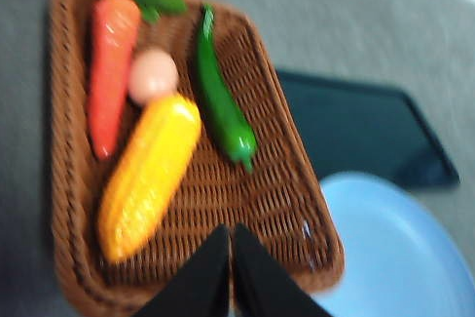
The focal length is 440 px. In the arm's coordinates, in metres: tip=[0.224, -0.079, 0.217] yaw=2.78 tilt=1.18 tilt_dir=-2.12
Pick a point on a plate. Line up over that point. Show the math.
Plate: pixel (406, 295)
Spot straight below the gripper: below the picture
Offset right in the picture ≈ 0.266 m
Offset up in the picture ≈ 0.116 m
Picture right, in the arm's axes = (cos(yaw), sin(yaw)) = (cos(2.78), sin(2.78)) = (-0.935, 0.354)
Picture up, in the arm's axes = (-sin(yaw), cos(yaw)) = (-0.354, -0.935)
Move = offset right · picture right + offset up · picture up = 0.266 · (-0.935, 0.354) + 0.116 · (-0.354, -0.935) = (-0.290, -0.014) m
Goal = tip + move = (0.224, -0.079) + (-0.290, -0.014) = (-0.066, -0.093) m
Distance to move = √((-0.290)² + (-0.014)²) = 0.290 m
Lined up before the move (within 0.02 m)? 0.290 ≥ 0.02, so no
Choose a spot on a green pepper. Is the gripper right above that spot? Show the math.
Green pepper: pixel (229, 128)
Spot straight below the gripper: below the picture
Offset right in the picture ≈ 0.063 m
Offset up in the picture ≈ 0.203 m
Picture right, in the arm's axes = (cos(yaw), sin(yaw)) = (cos(2.78), sin(2.78)) = (-0.935, 0.354)
Picture up, in the arm's axes = (-sin(yaw), cos(yaw)) = (-0.354, -0.935)
Move = offset right · picture right + offset up · picture up = 0.063 · (-0.935, 0.354) + 0.203 · (-0.354, -0.935) = (-0.131, -0.168) m
Goal = tip + move = (0.224, -0.079) + (-0.131, -0.168) = (0.093, -0.247) m
Distance to move = √((-0.131)² + (-0.168)²) = 0.213 m
Lined up (within 0.02 m)? 0.213 ≥ 0.02, so no
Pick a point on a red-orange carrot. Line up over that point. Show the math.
Red-orange carrot: pixel (117, 11)
Spot straight below the gripper: below the picture
Offset right in the picture ≈ -0.053 m
Offset up in the picture ≈ 0.258 m
Picture right, in the arm's axes = (cos(yaw), sin(yaw)) = (cos(2.78), sin(2.78)) = (-0.935, 0.354)
Picture up, in the arm's axes = (-sin(yaw), cos(yaw)) = (-0.354, -0.935)
Move = offset right · picture right + offset up · picture up = -0.053 · (-0.935, 0.354) + 0.258 · (-0.354, -0.935) = (-0.042, -0.260) m
Goal = tip + move = (0.224, -0.079) + (-0.042, -0.260) = (0.182, -0.339) m
Distance to move = √((-0.042)² + (-0.260)²) = 0.263 m
Lined up before the move (within 0.02 m)? 0.263 ≥ 0.02, so no
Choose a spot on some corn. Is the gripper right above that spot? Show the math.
Corn: pixel (144, 181)
Spot straight below the gripper: below the picture
Offset right in the picture ≈ -0.002 m
Offset up in the picture ≈ 0.117 m
Picture right, in the arm's axes = (cos(yaw), sin(yaw)) = (cos(2.78), sin(2.78)) = (-0.935, 0.354)
Picture up, in the arm's axes = (-sin(yaw), cos(yaw)) = (-0.354, -0.935)
Move = offset right · picture right + offset up · picture up = -0.002 · (-0.935, 0.354) + 0.117 · (-0.354, -0.935) = (-0.040, -0.110) m
Goal = tip + move = (0.224, -0.079) + (-0.040, -0.110) = (0.184, -0.189) m
Distance to move = √((-0.040)² + (-0.110)²) = 0.117 m
Lined up (within 0.02 m)? 0.117 ≥ 0.02, so no
